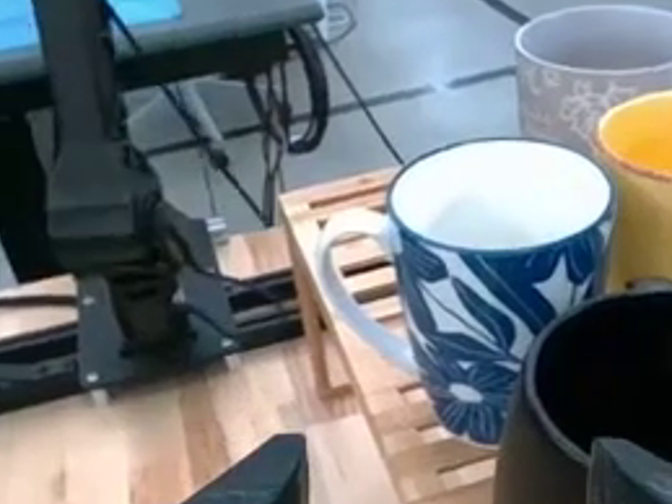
[request] So how far away from us is the spot at pixel x=538, y=237 in this picture? [inches] Reply in plain English.
[reply] Its depth is about 12.2 in.
[request] Along the viewing direction, how far away is the spot at pixel x=393, y=144? [inches] Reply in plain English.
[reply] About 104.5 in.
[request] So which is further, the spot at pixel x=203, y=440 or the spot at pixel x=369, y=403? Reply in plain English.
[reply] The spot at pixel x=203, y=440.
